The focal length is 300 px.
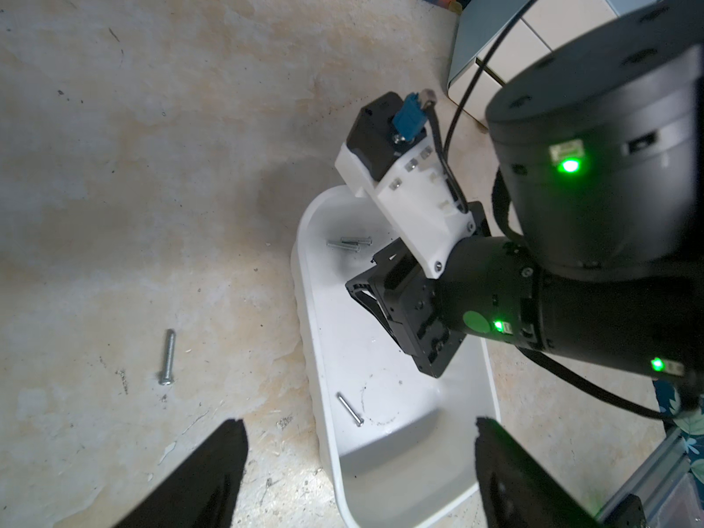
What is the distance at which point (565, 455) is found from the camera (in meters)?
0.38

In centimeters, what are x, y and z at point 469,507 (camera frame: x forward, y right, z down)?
(29.9, 12.4, 23.8)

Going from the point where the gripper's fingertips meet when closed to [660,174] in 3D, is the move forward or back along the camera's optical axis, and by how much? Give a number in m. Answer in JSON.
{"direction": "back", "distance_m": 0.030}

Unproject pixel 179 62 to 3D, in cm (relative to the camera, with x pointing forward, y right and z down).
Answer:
(26.2, -14.7, -16.2)

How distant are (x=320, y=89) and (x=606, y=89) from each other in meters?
0.30

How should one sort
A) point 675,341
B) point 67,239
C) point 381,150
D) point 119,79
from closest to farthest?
point 675,341 → point 381,150 → point 67,239 → point 119,79

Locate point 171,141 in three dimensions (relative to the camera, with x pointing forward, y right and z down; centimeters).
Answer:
(24.8, -14.5, -9.3)

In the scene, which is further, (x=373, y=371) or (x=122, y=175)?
(x=373, y=371)

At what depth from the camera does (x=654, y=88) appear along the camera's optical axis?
0.193ft

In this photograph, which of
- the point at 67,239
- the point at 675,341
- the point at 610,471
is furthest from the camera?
the point at 610,471

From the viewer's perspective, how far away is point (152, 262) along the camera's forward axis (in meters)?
0.23

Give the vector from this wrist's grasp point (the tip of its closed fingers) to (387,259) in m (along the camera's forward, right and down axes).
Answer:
(0.089, 0.017, -0.053)

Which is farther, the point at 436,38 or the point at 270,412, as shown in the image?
the point at 436,38

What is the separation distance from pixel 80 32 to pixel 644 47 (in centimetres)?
34.5

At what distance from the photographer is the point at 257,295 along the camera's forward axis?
25.2 centimetres

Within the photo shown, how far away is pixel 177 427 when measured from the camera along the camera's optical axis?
0.21 m

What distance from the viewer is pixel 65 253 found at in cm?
20.9

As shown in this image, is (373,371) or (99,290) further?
(373,371)

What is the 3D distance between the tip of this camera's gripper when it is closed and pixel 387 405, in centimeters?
20.2

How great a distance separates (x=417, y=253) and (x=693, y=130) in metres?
0.11

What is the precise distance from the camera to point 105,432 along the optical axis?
20.0cm

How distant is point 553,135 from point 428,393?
0.911 ft

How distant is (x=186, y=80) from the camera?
0.26 m

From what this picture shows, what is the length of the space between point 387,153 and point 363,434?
22.9 centimetres

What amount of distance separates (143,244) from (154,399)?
4.08 inches

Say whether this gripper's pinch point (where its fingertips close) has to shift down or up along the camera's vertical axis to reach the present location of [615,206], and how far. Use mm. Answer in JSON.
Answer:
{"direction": "up", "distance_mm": 64}

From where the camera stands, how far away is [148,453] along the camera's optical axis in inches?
8.14
